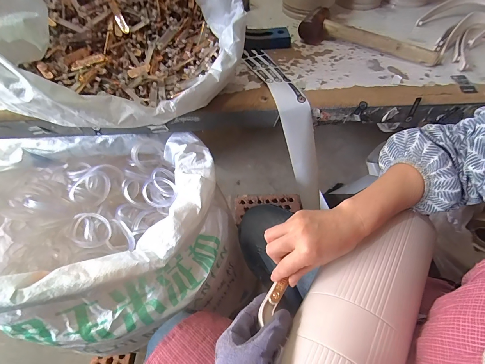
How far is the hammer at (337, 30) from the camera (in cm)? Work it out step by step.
Opposite edges: (298, 26), (440, 51)
Physical size parallel to the image plane ≈ 30.2 cm
Apparent size = √((440 − 298)² + (51 − 26)²) = 144 px
Focal length ≈ 260 px
Depth = focal length × physical size / apparent size = 260 × 30.2 / 144 = 54.5 cm
